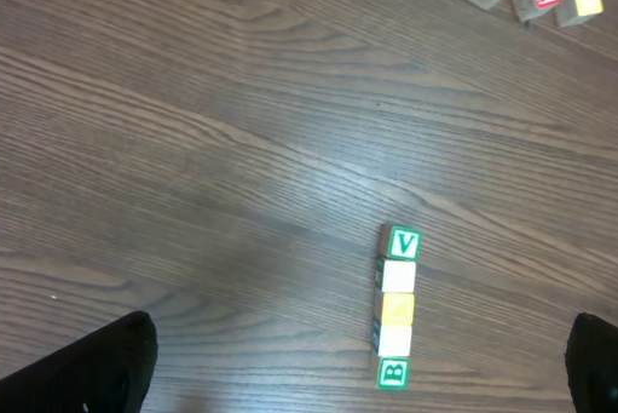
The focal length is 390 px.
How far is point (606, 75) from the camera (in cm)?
44.6
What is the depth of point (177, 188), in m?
0.357
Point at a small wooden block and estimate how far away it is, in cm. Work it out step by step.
Position in the image: (396, 271)
Opposite edges: (376, 275), (413, 277)
Span in the image = sqrt((413 - 376)^2 + (277 - 275)^2) = 37 px
Physical span: about 3.6 cm
Distance = focal length * physical span / span in the image = 390 * 3.6 / 37 = 37.9 cm
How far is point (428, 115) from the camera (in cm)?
40.4
